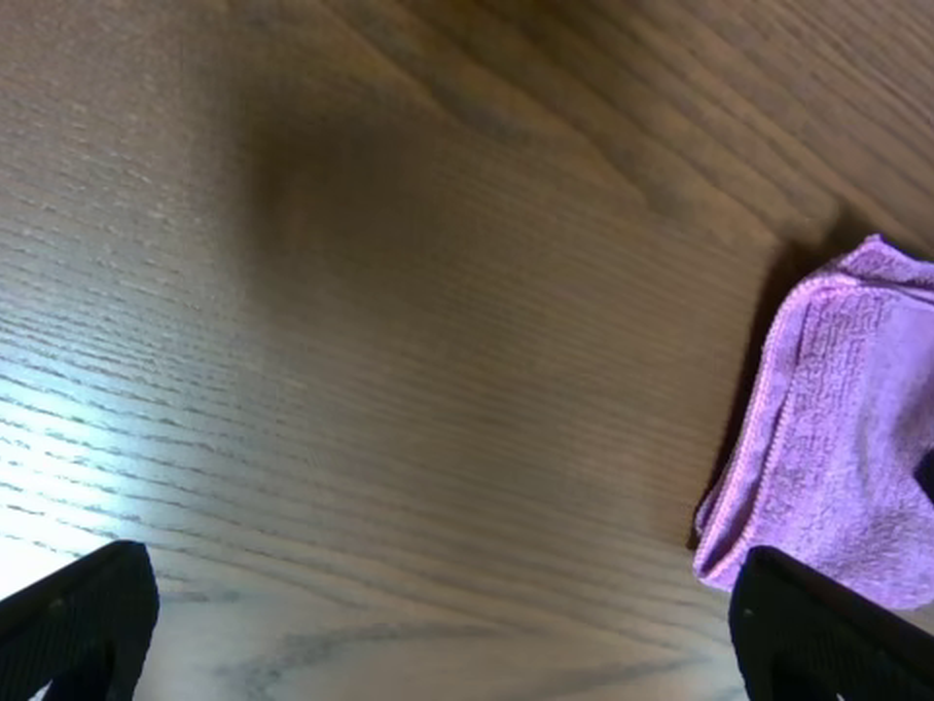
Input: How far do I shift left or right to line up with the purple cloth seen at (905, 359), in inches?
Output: Right by 8.5 in
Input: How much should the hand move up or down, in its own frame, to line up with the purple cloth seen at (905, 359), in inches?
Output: Down by 2.2 in
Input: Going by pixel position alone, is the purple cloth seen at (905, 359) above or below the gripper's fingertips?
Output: Above
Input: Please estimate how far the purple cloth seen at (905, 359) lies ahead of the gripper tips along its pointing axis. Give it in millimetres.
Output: 185 mm
